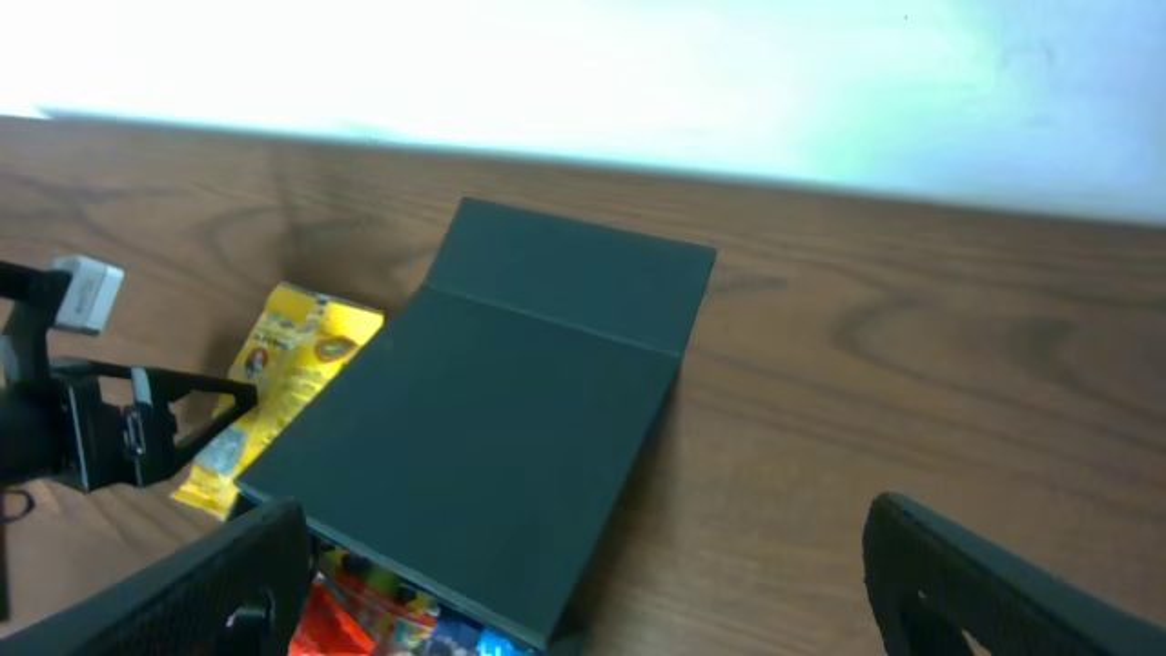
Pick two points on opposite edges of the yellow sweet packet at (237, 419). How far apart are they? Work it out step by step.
True size ~ 18.0 cm
Opposite edges: (174, 497), (334, 299)
Apparent size = sqrt((334 - 174)**2 + (497 - 299)**2) = 255 px
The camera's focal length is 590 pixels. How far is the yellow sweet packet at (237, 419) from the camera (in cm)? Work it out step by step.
Distance = focal length * true size / apparent size = 590 * 18.0 / 255 = 41.6 cm
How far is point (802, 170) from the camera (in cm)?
38.7
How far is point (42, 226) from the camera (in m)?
0.603
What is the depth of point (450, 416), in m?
0.347
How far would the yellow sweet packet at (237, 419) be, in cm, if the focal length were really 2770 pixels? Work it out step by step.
Distance = focal length * true size / apparent size = 2770 * 18.0 / 255 = 195.5 cm
